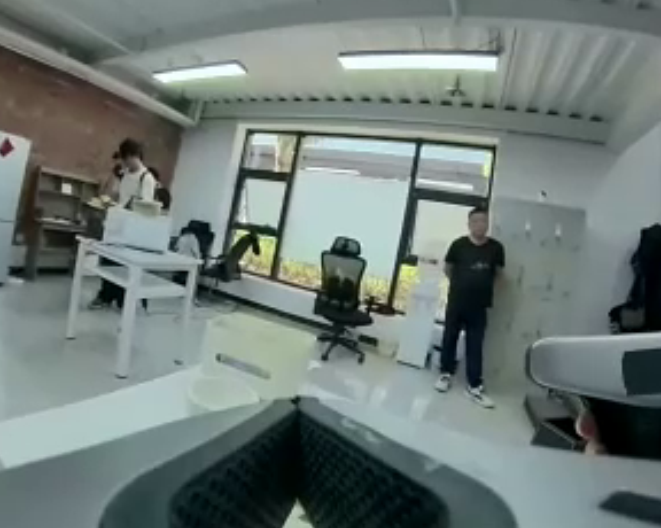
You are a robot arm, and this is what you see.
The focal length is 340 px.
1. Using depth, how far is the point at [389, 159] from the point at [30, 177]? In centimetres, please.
417.8 centimetres
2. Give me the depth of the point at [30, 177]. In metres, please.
2.873 metres
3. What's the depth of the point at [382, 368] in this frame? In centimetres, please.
314.0 centimetres
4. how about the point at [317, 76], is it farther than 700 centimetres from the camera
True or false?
False
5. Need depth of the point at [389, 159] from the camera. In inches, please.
162.4 inches
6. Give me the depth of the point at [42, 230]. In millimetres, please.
2937 millimetres
